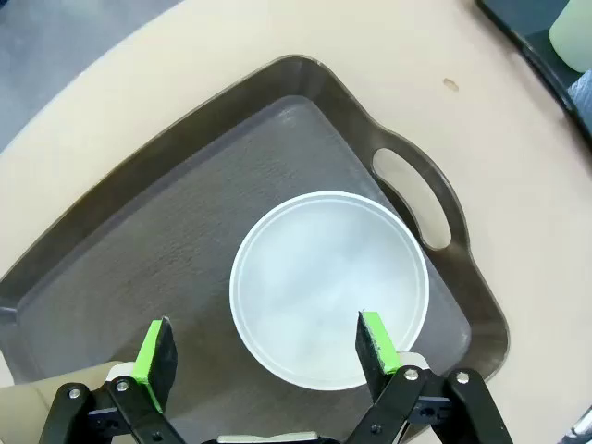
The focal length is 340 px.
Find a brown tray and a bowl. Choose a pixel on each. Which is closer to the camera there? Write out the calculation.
Brown tray: pixel (185, 185), depth ≈ 25.5 cm
Bowl: pixel (327, 287), depth ≈ 22.4 cm
Comparison: 22.4 < 25.5
Closer: bowl
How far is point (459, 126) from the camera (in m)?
0.250
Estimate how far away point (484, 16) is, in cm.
26.4
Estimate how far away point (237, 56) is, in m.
0.271
